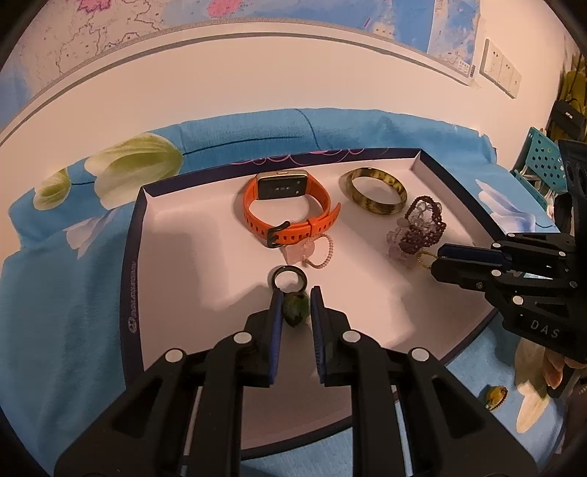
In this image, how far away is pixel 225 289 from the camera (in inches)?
5.25

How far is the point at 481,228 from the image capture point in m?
0.17

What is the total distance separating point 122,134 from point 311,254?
0.24 m

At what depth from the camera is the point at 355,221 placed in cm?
17.9

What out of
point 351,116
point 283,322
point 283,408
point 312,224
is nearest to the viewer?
point 283,408

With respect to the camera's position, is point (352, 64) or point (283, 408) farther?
point (352, 64)

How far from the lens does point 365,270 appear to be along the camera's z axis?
0.15 metres

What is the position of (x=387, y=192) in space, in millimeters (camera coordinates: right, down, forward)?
(91, -44, 208)

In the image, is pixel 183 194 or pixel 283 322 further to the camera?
pixel 183 194

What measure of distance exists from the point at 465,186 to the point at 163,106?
386mm

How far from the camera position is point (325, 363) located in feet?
0.23

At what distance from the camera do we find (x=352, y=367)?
0.219 ft

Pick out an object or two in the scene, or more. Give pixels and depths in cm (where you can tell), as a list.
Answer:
- black ring (288, 280)
- green stone pendant (293, 310): 12.3 cm
- tray (176, 257): 14.3 cm
- orange watch (290, 211): 17.8 cm

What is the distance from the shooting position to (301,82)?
0.703 ft

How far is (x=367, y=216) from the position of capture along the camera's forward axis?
0.18 metres

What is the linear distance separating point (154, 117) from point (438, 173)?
0.32 metres

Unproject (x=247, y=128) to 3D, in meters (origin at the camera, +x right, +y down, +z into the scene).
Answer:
(-0.051, -0.116, 0.219)

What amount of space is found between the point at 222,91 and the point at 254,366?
0.799ft
